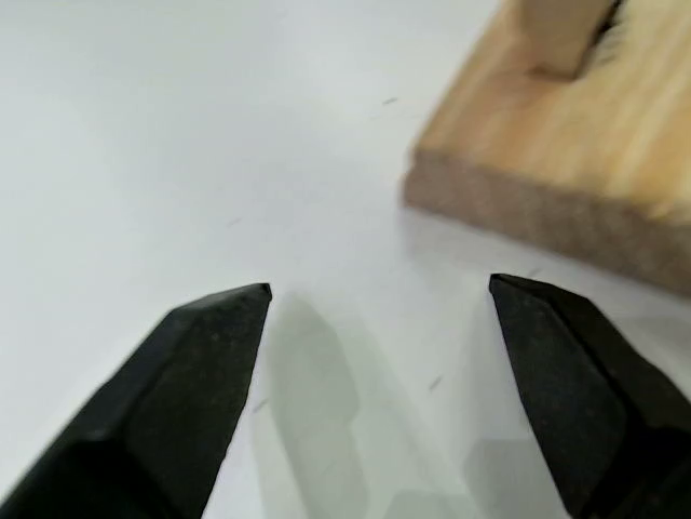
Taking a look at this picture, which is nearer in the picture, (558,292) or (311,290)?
(558,292)

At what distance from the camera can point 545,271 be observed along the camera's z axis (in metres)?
0.10

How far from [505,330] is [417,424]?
0.118 feet

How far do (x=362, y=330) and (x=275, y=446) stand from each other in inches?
1.63

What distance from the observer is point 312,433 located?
0.09 meters

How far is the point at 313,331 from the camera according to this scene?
0.349 ft

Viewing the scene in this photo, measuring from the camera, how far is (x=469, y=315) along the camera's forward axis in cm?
10.1

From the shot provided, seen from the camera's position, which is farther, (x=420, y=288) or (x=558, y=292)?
(x=420, y=288)

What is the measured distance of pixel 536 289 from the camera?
0.08 m

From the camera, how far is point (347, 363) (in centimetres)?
10.1

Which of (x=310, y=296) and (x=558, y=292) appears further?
(x=310, y=296)

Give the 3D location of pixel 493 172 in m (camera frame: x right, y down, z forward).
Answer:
(0.037, -0.028, 0.088)

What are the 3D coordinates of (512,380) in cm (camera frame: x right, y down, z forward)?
(4.4, 2.9, 9.2)

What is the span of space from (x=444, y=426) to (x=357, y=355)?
31 millimetres

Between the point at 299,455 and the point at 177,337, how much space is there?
53 millimetres

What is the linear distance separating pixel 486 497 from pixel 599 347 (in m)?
0.05

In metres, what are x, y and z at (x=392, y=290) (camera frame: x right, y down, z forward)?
(0.012, 0.005, 0.108)

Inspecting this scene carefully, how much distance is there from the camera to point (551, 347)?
0.07 metres

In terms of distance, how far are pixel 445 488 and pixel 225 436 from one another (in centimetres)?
5.7

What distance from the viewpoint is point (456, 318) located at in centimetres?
10.2

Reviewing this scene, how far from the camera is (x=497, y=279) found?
84mm
